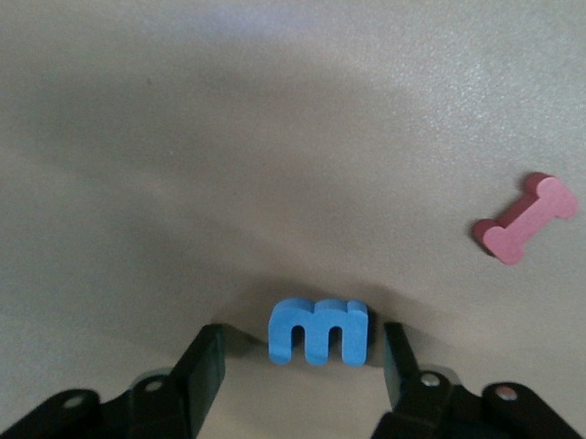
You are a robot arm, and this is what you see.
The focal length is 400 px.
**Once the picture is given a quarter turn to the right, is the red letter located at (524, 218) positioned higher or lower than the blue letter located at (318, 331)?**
lower

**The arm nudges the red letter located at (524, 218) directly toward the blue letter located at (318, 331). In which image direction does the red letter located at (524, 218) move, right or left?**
left

